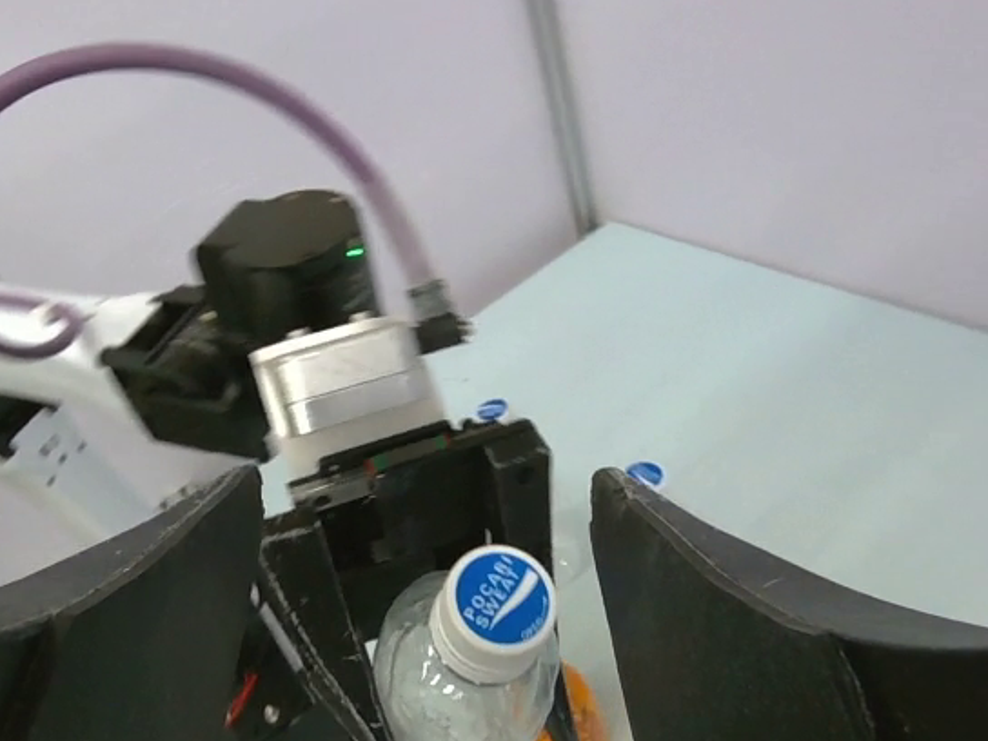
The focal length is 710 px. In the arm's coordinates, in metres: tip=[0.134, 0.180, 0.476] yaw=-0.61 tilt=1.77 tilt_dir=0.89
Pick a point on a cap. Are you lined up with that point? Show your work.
Cap: at (496, 607)
Where the gripper would land if lowered straight down: (487, 607)
Gap right in the picture ≈ 0.002 m
Gap up in the picture ≈ -0.001 m
Picture right, in the arm's axes = (cos(yaw), sin(yaw)) = (cos(-0.61), sin(-0.61)) = (0.820, -0.573)
Picture up, in the arm's axes = (-sin(yaw), cos(yaw)) = (0.573, 0.820)
Move = gap right · picture right + gap up · picture up = 0.002 · (0.820, -0.573) + (-0.001) · (0.573, 0.820) = (0.001, -0.002) m
Goal = tip + move = (0.134, 0.180) + (0.001, -0.002) = (0.135, 0.178) m
Distance to move = √(0.001² + (-0.002)²) = 0.002 m
Lined up (within 0.02 m)? 0.002 < 0.02, so yes
